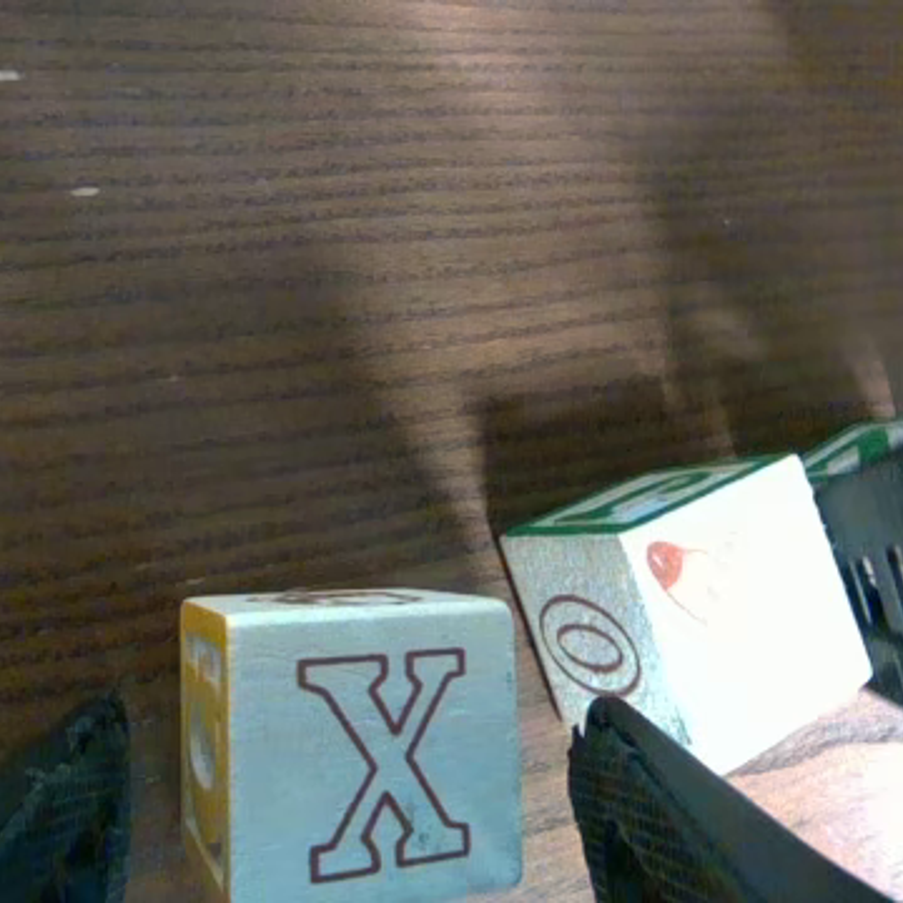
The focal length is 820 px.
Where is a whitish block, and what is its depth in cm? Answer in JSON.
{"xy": [688, 615], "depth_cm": 9.4}
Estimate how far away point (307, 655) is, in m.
0.082
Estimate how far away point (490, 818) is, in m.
0.083
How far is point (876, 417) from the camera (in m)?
0.150
